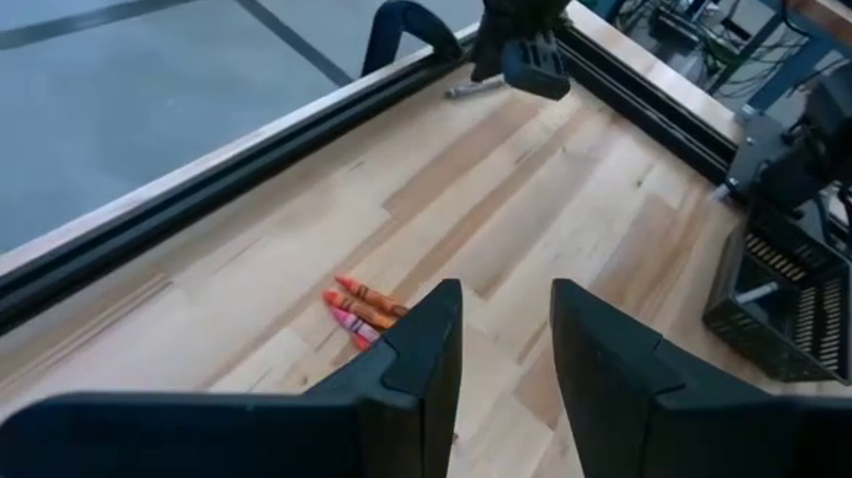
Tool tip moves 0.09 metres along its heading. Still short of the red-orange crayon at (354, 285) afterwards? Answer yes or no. yes
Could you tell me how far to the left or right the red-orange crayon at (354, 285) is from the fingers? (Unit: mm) Roughly 90 millimetres left for the red-orange crayon at (354, 285).
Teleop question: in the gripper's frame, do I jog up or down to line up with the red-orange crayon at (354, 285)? In the gripper's frame, the vertical direction toward the red-orange crayon at (354, 285) is down.
